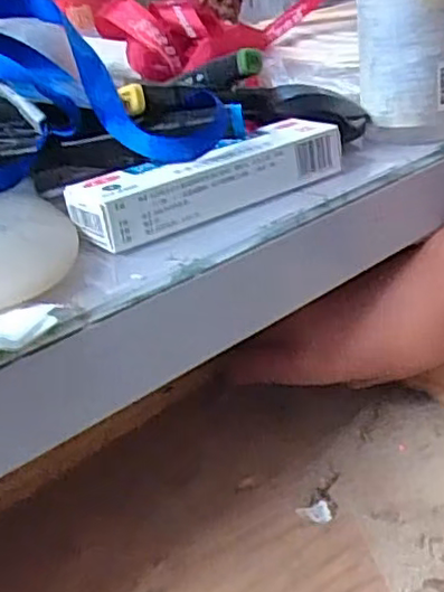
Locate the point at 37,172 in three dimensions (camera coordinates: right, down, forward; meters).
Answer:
(-0.088, -0.059, 0.351)

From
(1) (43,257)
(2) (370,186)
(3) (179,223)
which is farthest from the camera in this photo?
(2) (370,186)

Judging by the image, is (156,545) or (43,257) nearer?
(43,257)

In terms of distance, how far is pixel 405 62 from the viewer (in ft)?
1.17

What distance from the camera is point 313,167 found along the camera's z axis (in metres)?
0.34

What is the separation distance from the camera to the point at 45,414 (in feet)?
0.85

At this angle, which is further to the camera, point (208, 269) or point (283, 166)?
point (283, 166)

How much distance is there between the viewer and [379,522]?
0.37 meters

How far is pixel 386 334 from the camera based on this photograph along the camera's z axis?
37.8cm

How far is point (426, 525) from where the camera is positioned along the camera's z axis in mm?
367

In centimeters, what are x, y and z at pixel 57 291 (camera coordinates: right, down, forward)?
(-5.7, -0.2, 25.4)

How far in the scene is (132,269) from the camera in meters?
0.28

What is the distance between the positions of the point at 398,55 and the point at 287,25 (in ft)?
0.47

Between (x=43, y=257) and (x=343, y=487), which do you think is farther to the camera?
(x=343, y=487)

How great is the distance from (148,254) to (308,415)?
0.675 ft

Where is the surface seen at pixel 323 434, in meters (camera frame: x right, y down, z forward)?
(0.061, 0.083, 0.437)

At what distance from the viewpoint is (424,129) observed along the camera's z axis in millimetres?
376

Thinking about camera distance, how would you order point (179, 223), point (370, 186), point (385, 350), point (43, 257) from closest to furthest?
point (43, 257)
point (179, 223)
point (370, 186)
point (385, 350)

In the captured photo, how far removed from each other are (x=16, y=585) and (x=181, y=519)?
86mm

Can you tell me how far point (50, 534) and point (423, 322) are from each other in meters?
0.22

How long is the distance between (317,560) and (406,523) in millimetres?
51

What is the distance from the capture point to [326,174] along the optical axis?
1.122ft

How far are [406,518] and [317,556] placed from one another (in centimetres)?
5.2
